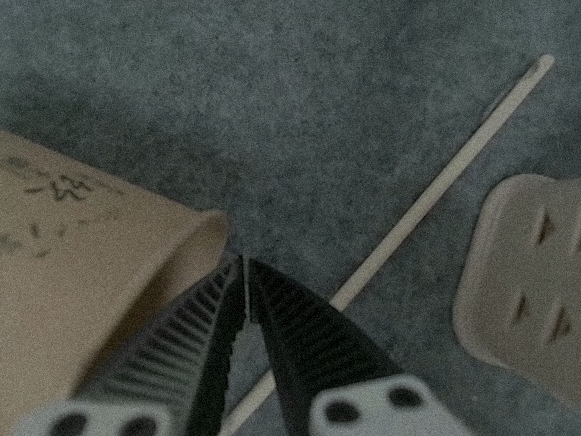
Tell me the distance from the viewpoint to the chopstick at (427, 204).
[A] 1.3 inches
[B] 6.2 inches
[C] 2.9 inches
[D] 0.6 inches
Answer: [B] 6.2 inches
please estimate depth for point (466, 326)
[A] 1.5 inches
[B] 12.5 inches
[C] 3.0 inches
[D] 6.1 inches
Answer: [D] 6.1 inches
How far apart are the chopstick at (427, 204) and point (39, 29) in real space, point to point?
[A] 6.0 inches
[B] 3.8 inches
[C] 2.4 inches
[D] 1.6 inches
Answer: [A] 6.0 inches
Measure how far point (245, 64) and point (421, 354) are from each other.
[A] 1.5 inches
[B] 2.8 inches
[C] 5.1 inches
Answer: [C] 5.1 inches
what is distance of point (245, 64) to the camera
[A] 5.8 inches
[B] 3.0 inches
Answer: [A] 5.8 inches
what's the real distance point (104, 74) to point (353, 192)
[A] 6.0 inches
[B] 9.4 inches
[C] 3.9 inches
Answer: [C] 3.9 inches
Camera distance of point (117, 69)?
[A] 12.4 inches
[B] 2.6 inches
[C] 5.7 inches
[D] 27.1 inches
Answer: [C] 5.7 inches
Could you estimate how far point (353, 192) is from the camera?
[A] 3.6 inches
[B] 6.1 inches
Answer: [B] 6.1 inches
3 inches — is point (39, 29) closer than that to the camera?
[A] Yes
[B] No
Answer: [B] No
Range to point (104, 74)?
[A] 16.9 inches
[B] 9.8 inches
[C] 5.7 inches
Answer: [C] 5.7 inches
